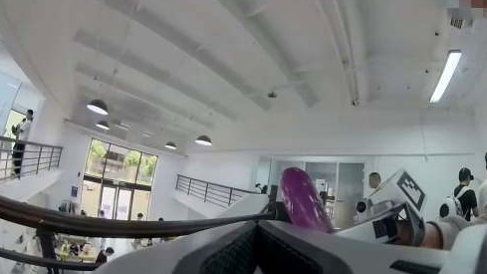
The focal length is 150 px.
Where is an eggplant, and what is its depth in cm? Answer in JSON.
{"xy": [303, 200], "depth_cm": 17.5}
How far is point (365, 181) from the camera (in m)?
4.22
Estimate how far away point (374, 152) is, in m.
2.97
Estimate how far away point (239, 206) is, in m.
3.16
